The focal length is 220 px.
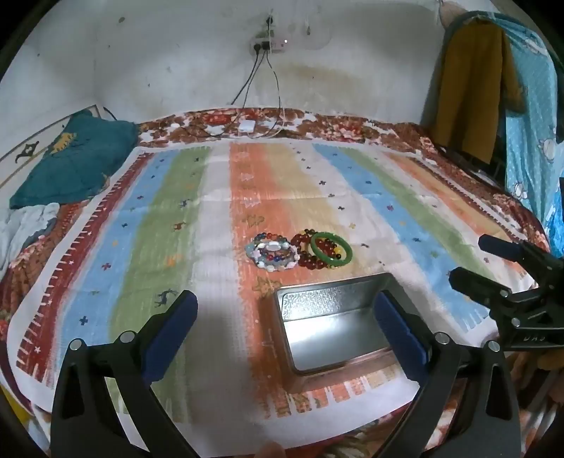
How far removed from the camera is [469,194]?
0.675 m

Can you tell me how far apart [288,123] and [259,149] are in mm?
349

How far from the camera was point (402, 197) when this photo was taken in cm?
54.2

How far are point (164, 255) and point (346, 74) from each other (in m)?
1.235

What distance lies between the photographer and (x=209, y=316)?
0.238 m

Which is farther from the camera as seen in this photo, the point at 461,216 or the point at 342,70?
the point at 342,70

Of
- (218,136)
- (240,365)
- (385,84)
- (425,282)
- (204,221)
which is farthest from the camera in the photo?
(385,84)

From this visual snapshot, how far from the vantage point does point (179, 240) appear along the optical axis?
1.106 feet

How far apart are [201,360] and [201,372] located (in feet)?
0.049

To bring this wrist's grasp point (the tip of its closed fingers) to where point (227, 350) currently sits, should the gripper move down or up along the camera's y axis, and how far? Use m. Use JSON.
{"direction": "down", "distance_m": 0.095}

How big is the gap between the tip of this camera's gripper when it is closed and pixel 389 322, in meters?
0.065

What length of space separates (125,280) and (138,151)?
2.121 feet

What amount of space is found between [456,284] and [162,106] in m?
1.281

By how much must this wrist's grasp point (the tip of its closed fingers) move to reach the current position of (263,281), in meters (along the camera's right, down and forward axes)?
(-0.031, 0.033, 0.165)

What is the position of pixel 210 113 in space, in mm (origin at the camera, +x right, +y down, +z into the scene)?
(-378, -601, 926)

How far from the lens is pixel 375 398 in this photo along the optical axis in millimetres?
169

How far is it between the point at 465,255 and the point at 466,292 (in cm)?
37.5

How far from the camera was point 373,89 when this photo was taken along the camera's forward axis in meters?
1.006

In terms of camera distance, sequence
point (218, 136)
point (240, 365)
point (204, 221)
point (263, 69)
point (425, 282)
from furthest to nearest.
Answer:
1. point (263, 69)
2. point (218, 136)
3. point (204, 221)
4. point (425, 282)
5. point (240, 365)

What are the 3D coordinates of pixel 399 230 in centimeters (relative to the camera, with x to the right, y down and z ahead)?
(24.5, -0.6, 42.2)

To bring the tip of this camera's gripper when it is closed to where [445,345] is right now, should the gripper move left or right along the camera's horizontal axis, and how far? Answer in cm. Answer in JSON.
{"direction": "right", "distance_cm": 5.9}

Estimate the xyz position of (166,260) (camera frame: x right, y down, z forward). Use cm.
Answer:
(-18.7, 4.3, 30.0)

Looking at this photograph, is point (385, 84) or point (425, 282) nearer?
point (425, 282)

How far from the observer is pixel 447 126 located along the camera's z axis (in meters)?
0.922

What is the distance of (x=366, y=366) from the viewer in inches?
6.67

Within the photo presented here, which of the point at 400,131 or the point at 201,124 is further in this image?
the point at 400,131

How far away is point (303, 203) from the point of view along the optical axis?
1.516 feet
